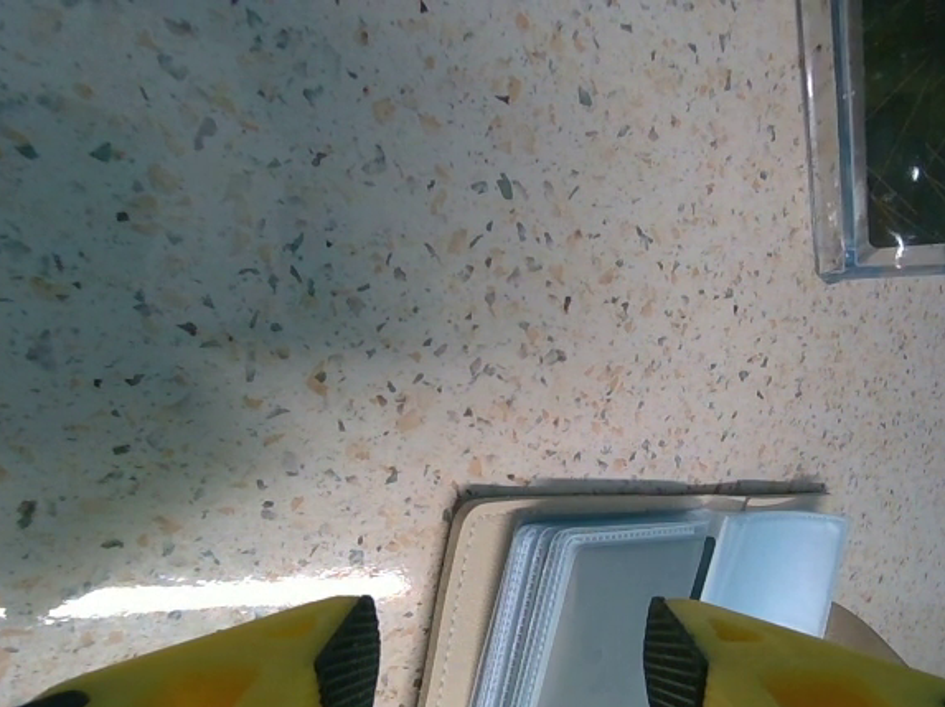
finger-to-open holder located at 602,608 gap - 7 centimeters.
